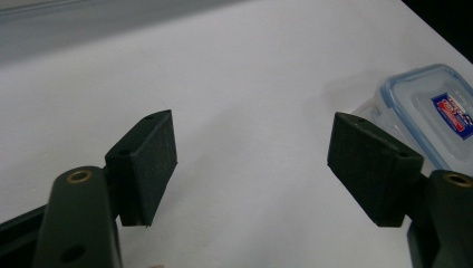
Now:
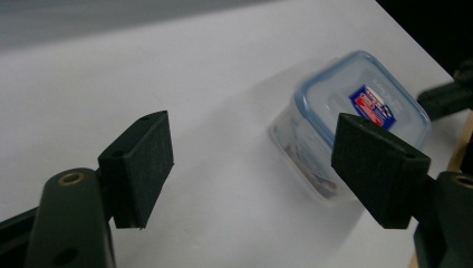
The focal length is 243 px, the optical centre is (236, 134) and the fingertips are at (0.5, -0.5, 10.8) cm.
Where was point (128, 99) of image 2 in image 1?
[132, 102]
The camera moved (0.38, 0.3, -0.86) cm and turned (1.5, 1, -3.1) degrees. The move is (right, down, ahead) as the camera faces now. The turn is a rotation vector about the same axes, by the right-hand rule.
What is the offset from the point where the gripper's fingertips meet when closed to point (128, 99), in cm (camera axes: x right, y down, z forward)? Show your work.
Same point in image 1: (132, 102)
Lens distortion: small
With the camera's turn undone = (132, 102) rotated by (-1.5, -1, 3.1) degrees = (129, 103)
Shift in y = 103 - 99 = 4 px, too small to triangulate
Depth: about 16.0 cm
Right of the camera = (x - centre x) * depth / focal length = (128 - 236) * 16.0 / 243 = -7.1 cm
Down from the camera = (y - centre y) * depth / focal length = (99 - 134) * 16.0 / 243 = -2.3 cm
Offset = (right, down, depth) - fingertips = (-7.1, -2.3, 16.0) - (0.5, -0.5, 10.8) = (-7.6, -1.8, 5.2) cm
Between the fingers? no
